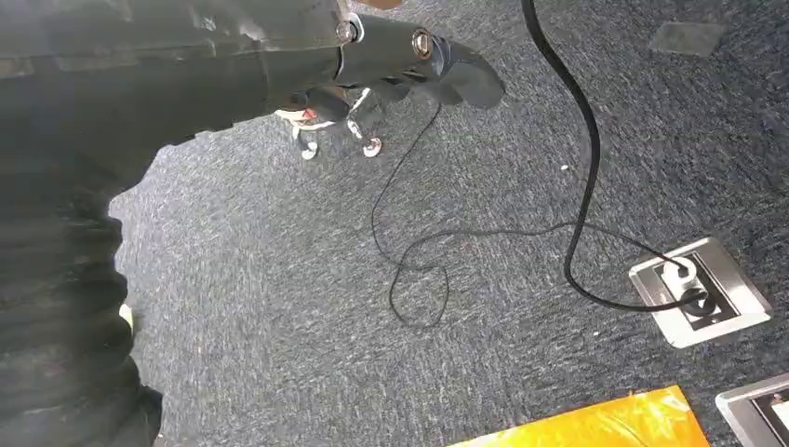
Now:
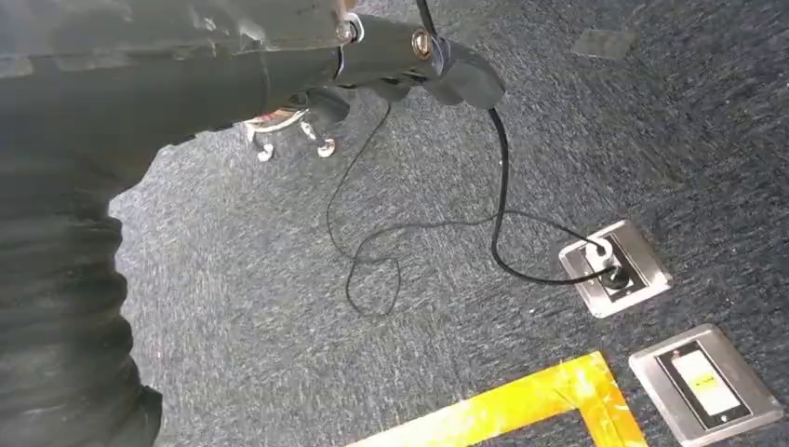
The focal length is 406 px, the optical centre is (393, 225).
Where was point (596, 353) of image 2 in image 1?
[674, 387]
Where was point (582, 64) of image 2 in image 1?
[660, 61]
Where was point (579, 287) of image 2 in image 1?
[653, 310]
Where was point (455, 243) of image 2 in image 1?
[509, 254]
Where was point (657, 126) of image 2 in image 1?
[752, 131]
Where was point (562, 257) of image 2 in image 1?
[633, 275]
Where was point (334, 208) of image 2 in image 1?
[379, 210]
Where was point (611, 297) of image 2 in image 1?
[693, 324]
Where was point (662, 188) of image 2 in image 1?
[759, 203]
